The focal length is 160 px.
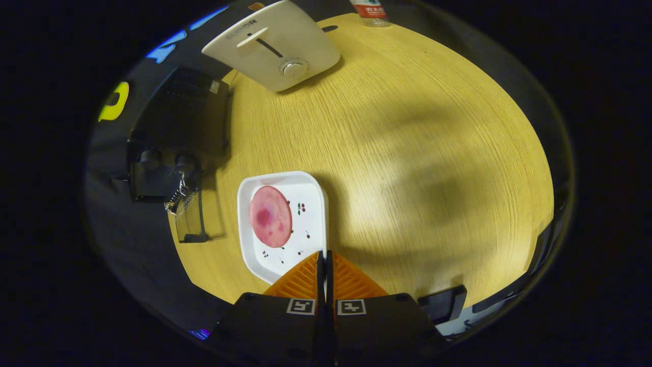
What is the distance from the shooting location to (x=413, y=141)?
141 millimetres

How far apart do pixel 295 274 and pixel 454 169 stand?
0.171 meters

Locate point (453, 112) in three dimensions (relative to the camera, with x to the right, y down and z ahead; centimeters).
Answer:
(13.5, -9.2, 12.3)

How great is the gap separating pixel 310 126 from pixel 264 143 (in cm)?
8.1

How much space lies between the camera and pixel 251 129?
241 mm

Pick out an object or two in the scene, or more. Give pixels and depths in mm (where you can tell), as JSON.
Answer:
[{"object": "white rectangular plate", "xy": [311, 214], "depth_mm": 168}, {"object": "table", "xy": [417, 153], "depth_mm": 139}, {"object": "white pop-up toaster", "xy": [275, 46]}, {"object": "small chain", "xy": [178, 195]}, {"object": "bottle", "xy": [372, 12]}, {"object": "black toaster oven", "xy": [178, 118]}]

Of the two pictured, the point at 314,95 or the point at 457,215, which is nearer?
the point at 457,215

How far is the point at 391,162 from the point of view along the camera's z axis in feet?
0.488

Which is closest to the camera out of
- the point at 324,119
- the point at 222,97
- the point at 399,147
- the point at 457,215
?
the point at 457,215

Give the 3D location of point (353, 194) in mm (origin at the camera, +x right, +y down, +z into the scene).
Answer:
(22, 10, 161)

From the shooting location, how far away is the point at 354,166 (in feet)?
0.540

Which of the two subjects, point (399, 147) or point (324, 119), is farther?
point (324, 119)

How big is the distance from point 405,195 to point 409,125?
8.3cm

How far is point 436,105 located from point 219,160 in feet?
1.234

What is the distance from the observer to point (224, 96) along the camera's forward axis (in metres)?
0.264

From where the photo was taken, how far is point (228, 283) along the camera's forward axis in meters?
0.240

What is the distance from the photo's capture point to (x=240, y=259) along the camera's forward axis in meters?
0.222

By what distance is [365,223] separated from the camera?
151 millimetres
